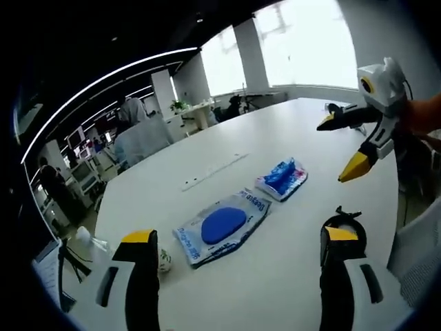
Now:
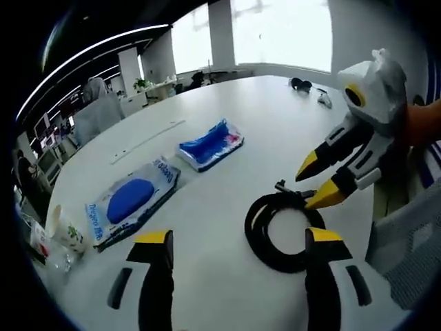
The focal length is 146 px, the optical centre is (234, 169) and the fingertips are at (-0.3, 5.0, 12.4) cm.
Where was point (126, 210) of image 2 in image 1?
[224, 233]
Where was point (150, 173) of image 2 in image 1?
[239, 203]
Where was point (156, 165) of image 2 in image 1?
[243, 196]
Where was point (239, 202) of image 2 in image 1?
[314, 225]
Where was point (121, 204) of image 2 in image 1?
[216, 228]
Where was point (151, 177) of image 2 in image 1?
[241, 206]
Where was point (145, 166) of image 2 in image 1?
[230, 196]
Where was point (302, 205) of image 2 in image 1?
[352, 222]
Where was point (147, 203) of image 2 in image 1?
[243, 227]
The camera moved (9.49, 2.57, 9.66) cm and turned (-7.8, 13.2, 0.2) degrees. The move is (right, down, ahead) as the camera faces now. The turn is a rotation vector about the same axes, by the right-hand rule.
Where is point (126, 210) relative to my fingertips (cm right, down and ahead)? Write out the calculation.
Match in image 1: (224, 233)
Lens distortion: too large to triangulate
Estimated depth ~ 18.7 cm
Right of the camera ~ -18.1 cm
Down from the camera ~ 6.8 cm
From the fingertips = (right, down, depth) - fingertips = (-18.1, 6.8, 18.7) - (-0.3, 5.0, 12.4) = (-17.8, 1.8, 6.3) cm
Is that point where the fingertips would close? no
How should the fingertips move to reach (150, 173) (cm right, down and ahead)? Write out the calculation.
Match in image 1: (239, 203)
Lens distortion: too large to triangulate
Estimated depth ~ 25.2 cm
Right of the camera ~ -16.5 cm
Down from the camera ~ 0.7 cm
From the fingertips = (right, down, depth) - fingertips = (-16.5, 0.7, 25.2) - (-0.3, 5.0, 12.4) = (-16.2, -4.3, 12.8) cm
Is that point where the fingertips would close? no
